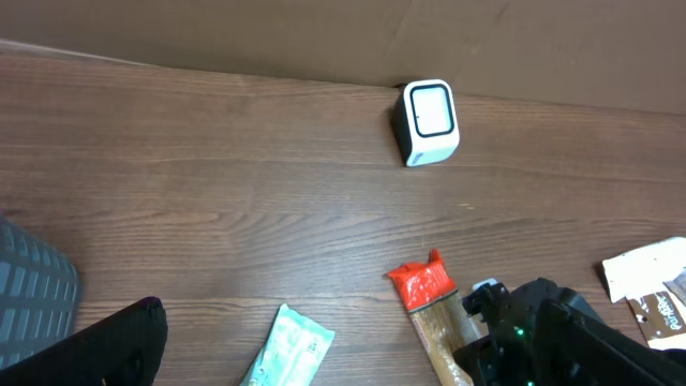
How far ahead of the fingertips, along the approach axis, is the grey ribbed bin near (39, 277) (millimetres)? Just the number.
199

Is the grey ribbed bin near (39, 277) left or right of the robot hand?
left

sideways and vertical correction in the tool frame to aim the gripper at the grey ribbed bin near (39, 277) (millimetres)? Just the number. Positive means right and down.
[-304, 152]

